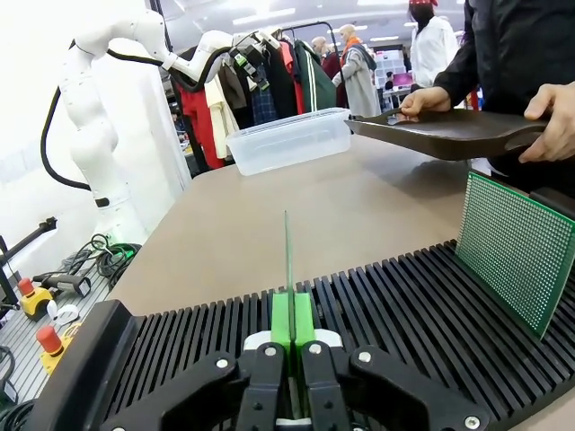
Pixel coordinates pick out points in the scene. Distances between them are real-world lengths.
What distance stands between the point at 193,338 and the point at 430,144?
346 millimetres

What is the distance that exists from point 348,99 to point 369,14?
3.656 meters

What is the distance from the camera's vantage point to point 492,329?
0.560ft

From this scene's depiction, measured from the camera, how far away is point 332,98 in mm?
1856

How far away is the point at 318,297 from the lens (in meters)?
0.255

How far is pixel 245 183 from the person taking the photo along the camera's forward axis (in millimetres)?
732

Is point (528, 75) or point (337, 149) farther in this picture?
point (337, 149)

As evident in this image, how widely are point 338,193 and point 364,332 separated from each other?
0.337 m

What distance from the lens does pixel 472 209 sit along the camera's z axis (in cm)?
23.1

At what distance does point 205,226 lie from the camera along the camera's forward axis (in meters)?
0.520

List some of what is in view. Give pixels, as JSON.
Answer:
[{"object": "PCB", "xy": [287, 256]}]

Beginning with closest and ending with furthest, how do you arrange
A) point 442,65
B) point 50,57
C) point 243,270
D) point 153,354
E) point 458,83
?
point 153,354
point 243,270
point 458,83
point 50,57
point 442,65

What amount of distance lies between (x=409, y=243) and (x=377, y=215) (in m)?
0.093

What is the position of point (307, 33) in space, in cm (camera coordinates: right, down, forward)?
(38.7, -373.5, 562.3)

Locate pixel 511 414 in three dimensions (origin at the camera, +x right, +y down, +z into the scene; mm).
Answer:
(114, 97, 116)

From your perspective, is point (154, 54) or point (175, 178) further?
point (175, 178)

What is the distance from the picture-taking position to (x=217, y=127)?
193.5 cm

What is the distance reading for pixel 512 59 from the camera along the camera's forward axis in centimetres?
43.1
